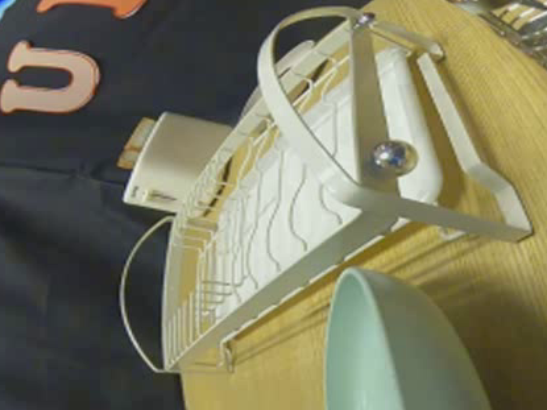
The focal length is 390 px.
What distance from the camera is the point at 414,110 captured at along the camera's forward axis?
254 millimetres

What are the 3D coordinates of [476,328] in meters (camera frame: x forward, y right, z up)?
(0.172, 0.102, -0.062)

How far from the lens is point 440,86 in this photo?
9.78 inches

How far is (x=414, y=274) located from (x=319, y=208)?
148 millimetres

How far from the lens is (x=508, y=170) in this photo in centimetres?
18.7

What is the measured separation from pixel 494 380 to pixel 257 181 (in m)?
0.404

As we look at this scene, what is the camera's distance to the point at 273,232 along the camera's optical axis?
1.417 ft

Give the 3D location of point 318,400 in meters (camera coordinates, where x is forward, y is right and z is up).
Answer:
(0.295, 0.030, -0.157)

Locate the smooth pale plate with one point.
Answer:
(409, 406)

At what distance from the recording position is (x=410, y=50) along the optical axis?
302mm

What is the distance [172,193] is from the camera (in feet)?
2.285

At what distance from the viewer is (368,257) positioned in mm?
264

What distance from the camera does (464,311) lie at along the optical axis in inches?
7.15
